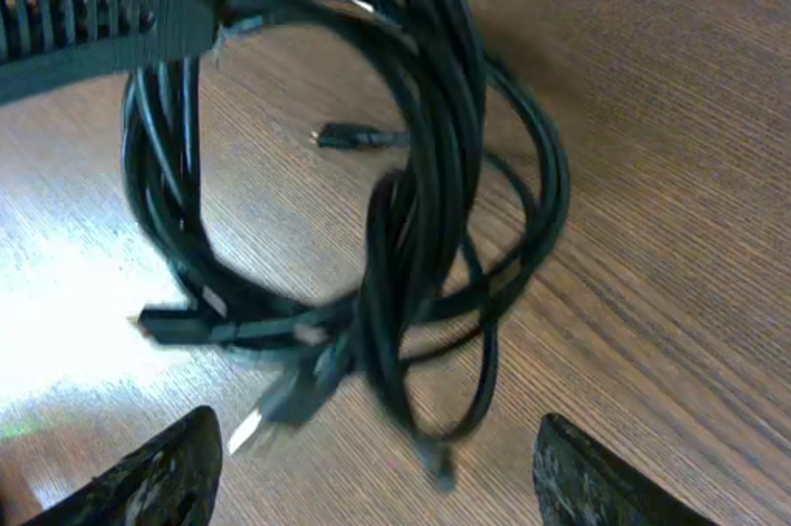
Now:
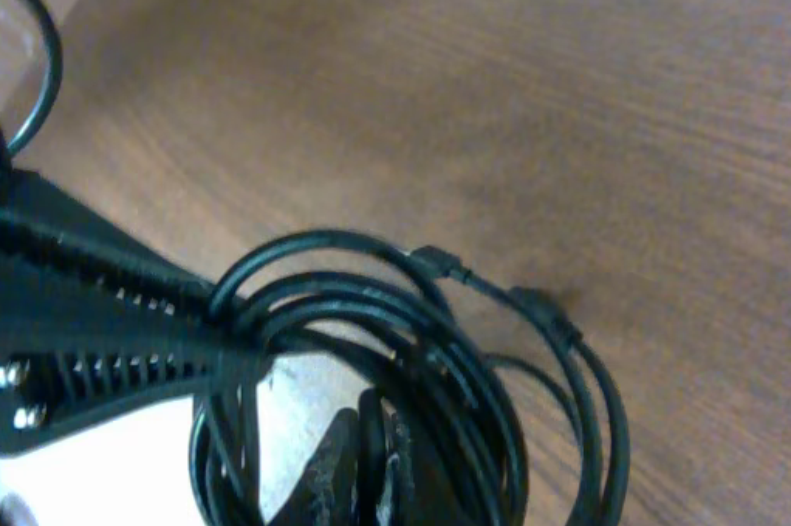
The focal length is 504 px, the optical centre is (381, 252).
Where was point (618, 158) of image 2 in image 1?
out of view
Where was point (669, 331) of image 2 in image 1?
[646, 125]
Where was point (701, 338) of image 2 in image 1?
[679, 130]
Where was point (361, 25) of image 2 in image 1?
out of view
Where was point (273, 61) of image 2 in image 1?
out of view
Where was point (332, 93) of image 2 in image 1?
out of view
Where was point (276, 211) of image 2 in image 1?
hidden
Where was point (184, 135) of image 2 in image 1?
out of view
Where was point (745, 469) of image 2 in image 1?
[705, 255]
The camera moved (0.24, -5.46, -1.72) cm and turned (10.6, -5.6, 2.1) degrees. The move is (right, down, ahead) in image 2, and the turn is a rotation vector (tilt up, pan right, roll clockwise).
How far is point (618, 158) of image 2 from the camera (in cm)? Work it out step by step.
Same point in image 1: out of view, so can't triangulate
Estimated depth ≈ 25.7 cm
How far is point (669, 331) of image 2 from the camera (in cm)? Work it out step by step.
Same point in image 1: (646, 125)
Lens distortion: small
With the camera's turn undone = (646, 125) rotated by (-10.6, 5.6, -2.1) degrees = (699, 206)
Disparity in y = 206 - 331 = -125 px
Pixels from centre = 206 - 252 = -46 px
Depth = (focal length × move down - pixels from centre × move ahead) / disparity = (504 × (-5.46) - (-46) × (-1.72)) / (-125) = (-2751.84 - 79.12) / (-125) = -2830.96 / (-125) = 22.6 cm
